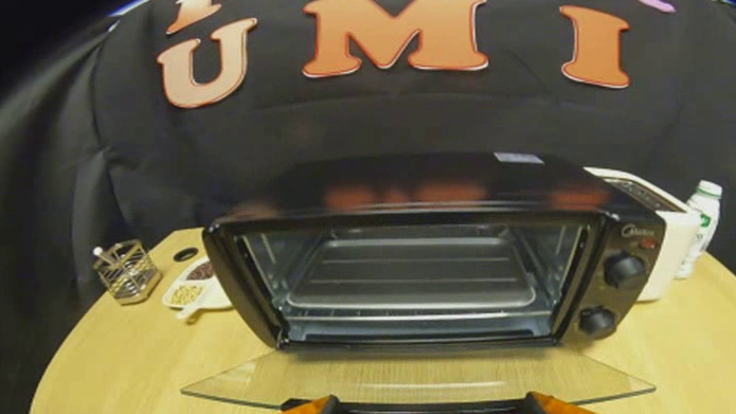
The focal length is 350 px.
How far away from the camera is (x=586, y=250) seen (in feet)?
0.745

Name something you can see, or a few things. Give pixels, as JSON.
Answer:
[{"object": "toaster oven", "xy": [425, 255]}]

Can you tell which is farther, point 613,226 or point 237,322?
point 237,322

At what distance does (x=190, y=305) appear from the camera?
0.461 m

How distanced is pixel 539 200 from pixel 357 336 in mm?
227

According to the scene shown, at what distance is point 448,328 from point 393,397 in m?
0.094

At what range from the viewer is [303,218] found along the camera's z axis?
0.845 feet

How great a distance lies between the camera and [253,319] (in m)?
0.318

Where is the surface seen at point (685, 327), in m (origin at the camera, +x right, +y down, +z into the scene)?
(0.389, 0.146, 0.268)

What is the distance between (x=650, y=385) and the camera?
21.0cm

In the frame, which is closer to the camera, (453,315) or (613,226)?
(613,226)

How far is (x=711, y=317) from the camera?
0.270 metres

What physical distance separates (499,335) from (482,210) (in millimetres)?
154

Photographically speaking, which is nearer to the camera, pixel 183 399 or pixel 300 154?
pixel 183 399

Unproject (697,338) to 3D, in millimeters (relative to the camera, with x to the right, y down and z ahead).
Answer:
(393, 155, 245)

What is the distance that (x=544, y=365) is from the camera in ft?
0.896

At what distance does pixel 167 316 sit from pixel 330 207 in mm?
386

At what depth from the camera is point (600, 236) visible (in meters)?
0.220
